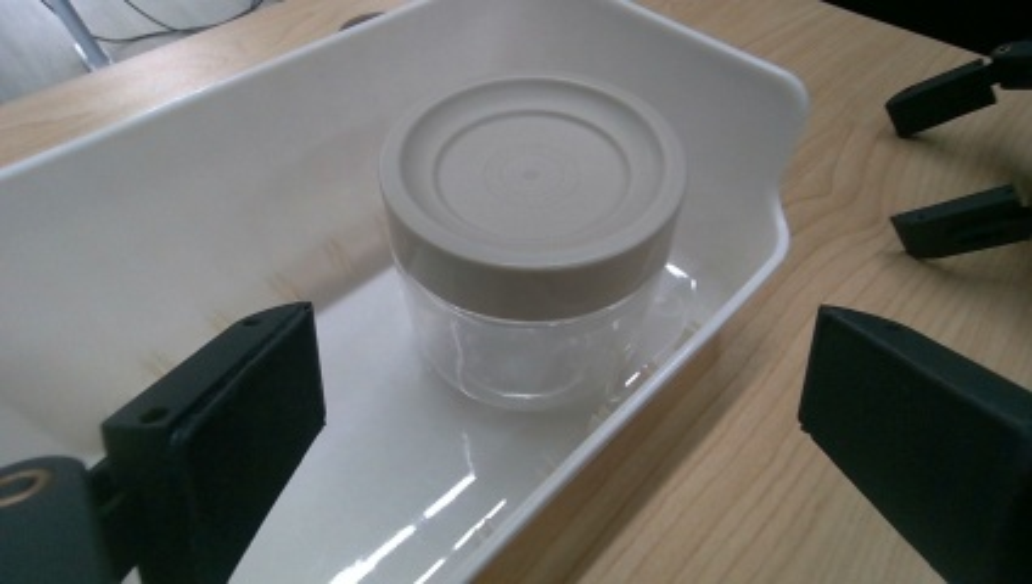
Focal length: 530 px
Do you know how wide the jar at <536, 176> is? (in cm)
6.9 cm
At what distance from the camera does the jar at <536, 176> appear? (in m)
0.138 m
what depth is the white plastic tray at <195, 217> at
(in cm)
17.0 cm
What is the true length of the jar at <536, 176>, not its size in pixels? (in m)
0.106 m
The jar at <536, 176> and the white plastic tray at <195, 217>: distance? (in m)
0.114 m
